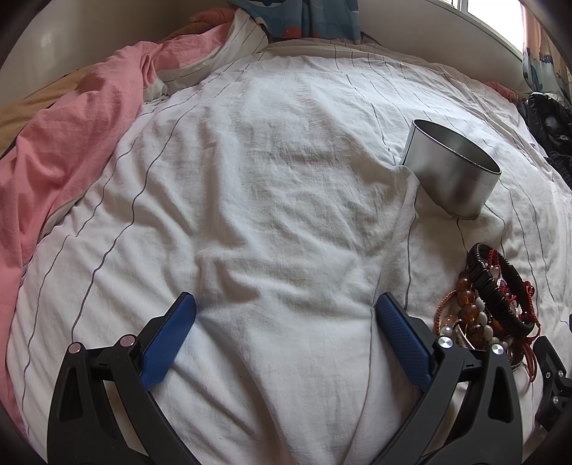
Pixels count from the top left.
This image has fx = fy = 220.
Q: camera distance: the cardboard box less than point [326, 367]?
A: Can't see any cardboard box.
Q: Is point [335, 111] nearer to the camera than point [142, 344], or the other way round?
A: point [142, 344]
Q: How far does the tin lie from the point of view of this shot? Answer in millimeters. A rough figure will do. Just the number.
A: 128
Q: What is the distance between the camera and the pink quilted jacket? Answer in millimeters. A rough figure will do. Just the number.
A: Not found.
